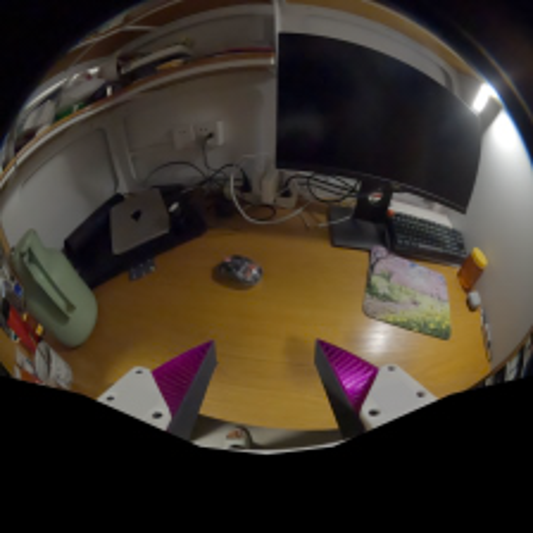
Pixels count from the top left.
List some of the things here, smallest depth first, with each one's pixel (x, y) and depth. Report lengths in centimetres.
floral mouse pad: [400, 293], 40.8 cm
computer mouse: [239, 270], 41.7 cm
black keyboard: [415, 236], 46.5 cm
white power outlet: [215, 129], 53.8 cm
white power outlet: [184, 134], 55.0 cm

